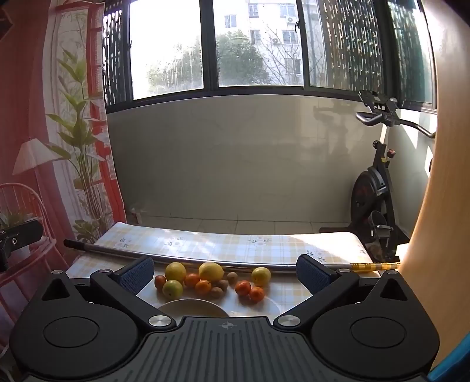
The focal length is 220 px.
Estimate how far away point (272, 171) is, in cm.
159.2
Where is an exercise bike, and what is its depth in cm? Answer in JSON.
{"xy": [372, 215], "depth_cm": 82.3}
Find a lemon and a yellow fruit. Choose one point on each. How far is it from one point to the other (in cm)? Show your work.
Lemon: pixel (261, 275), depth: about 50.3 cm
Yellow fruit: pixel (211, 272), depth: about 51.4 cm
Difference across the image: about 12.1 cm
Depth difference = 51.4 - 50.3 = 1.1 cm
Distance = sqrt(difference across the image^2 + depth difference^2) = sqrt(12.1^2 + 1.1^2) = 12.1 cm
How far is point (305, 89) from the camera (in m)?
1.376
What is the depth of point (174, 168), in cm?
172.8
